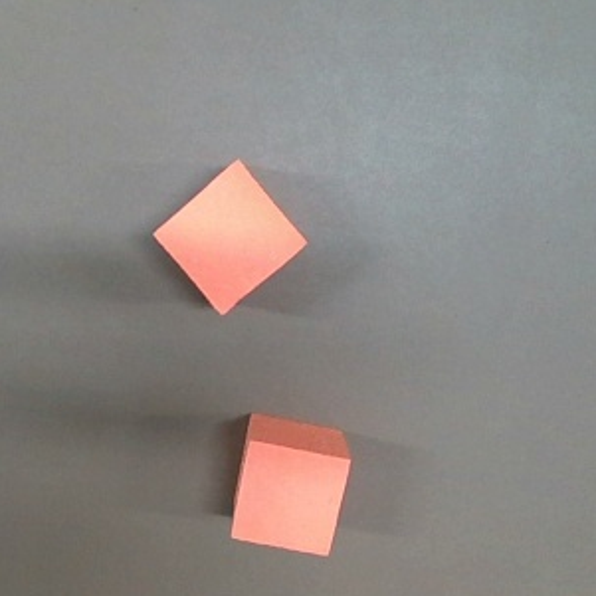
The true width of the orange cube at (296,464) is 60mm.
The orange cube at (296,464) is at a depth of 438mm.
